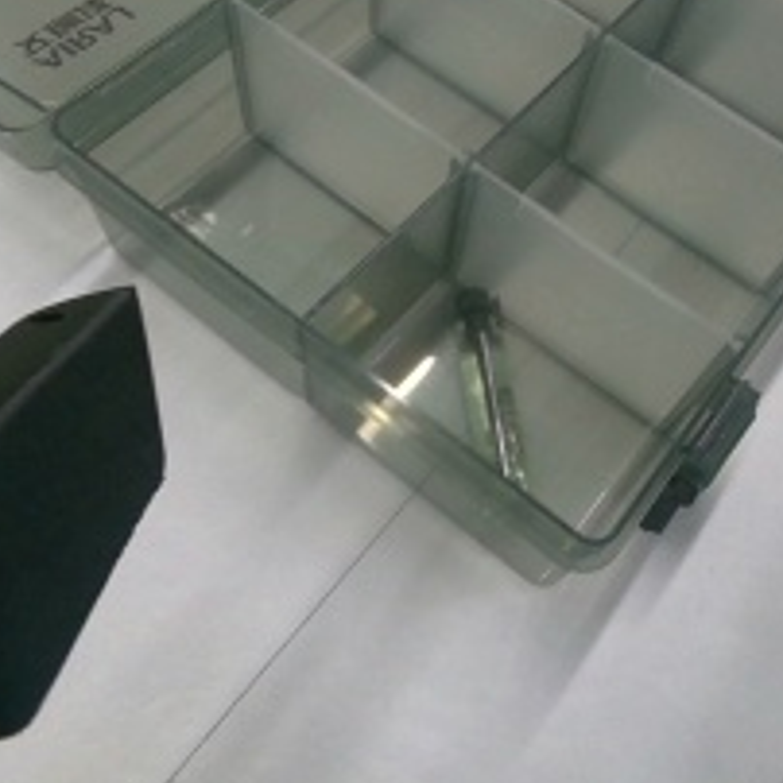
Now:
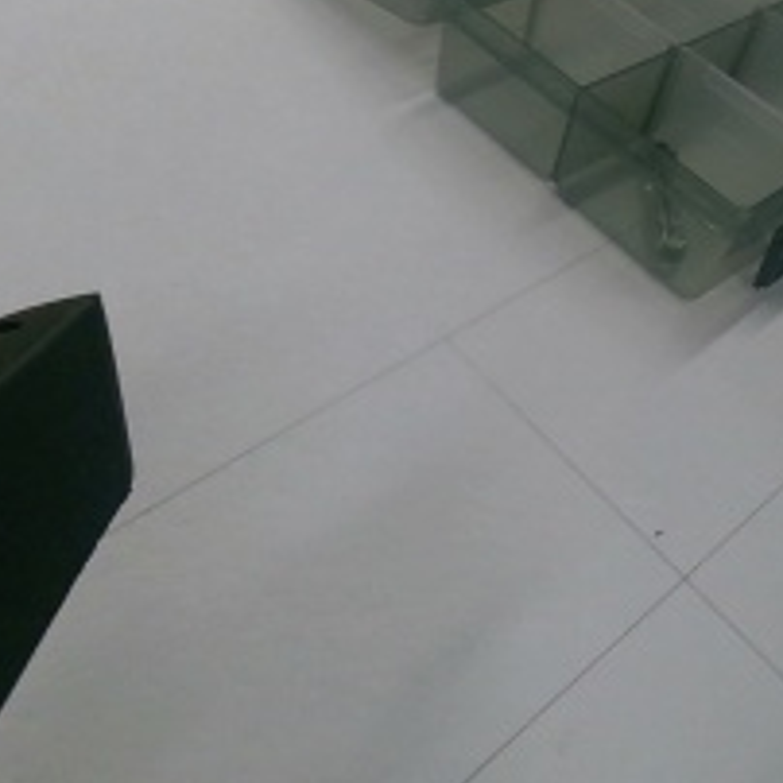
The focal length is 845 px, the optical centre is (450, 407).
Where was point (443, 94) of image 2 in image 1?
[121, 253]
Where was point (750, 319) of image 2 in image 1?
[641, 584]
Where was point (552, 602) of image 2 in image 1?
out of view
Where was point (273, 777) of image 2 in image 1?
out of view
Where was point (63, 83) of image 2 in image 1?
out of view
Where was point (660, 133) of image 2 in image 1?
[468, 270]
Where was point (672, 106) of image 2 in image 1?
[479, 242]
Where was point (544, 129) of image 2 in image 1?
[276, 346]
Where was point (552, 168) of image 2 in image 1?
[307, 387]
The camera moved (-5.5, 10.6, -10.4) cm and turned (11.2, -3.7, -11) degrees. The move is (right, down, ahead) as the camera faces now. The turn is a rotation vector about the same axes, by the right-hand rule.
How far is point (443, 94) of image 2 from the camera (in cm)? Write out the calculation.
Same point in image 1: (121, 253)
Lens distortion: small
Corrected for the turn = (121, 253) rotated by (-11.2, 3.7, 11) degrees = (207, 368)
Parallax in y = 368 - 94 = 274 px
Pixels from centre = 368 - 407 = -39 px
Depth = (focal length * move down - pixels from centre * move ahead) / parallax = (845 * 10.6 - (-39) * (-10.4)) / 274 = (8957 - 405.6) / 274 = 8551.4 / 274 = 31.2 cm
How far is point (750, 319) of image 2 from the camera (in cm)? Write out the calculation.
Same point in image 1: (641, 584)
Lens distortion: small
Corrected for the turn = (641, 584) rotated by (-11.2, 3.7, 11) degrees = (657, 813)
Parallax in y = 813 - 319 = 494 px
Pixels from centre = 813 - 407 = 406 px
Depth = (focal length * move down - pixels from centre * move ahead) / parallax = (845 * 10.6 - 406 * (-10.4)) / 494 = (8957 - (-4222.4)) / 494 = 13179.4 / 494 = 26.7 cm
